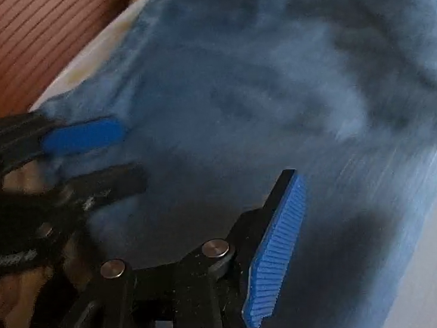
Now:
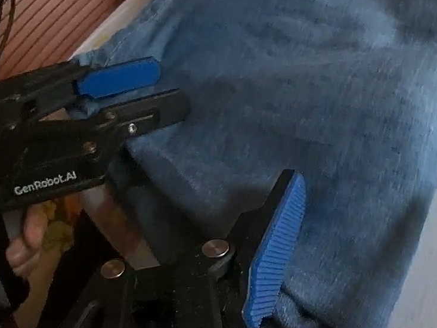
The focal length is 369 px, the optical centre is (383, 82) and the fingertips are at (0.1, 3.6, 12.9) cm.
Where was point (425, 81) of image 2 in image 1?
[389, 188]
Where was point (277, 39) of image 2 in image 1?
[240, 112]
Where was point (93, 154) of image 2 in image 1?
[49, 237]
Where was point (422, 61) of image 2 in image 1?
[389, 162]
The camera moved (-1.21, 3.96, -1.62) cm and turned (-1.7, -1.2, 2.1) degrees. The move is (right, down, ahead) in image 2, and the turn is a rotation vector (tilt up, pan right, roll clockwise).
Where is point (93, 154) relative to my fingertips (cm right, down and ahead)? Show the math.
Same point in image 1: (49, 237)
Lens distortion: too large to triangulate
Depth by eye ≈ 11.4 cm
Right of the camera ≈ -11.9 cm
Down from the camera ≈ 3.0 cm
Offset = (right, down, depth) - fingertips = (-11.9, 3.0, 11.4) - (0.1, 3.6, 12.9) = (-12.0, -0.6, -1.5) cm
Between the fingers? no
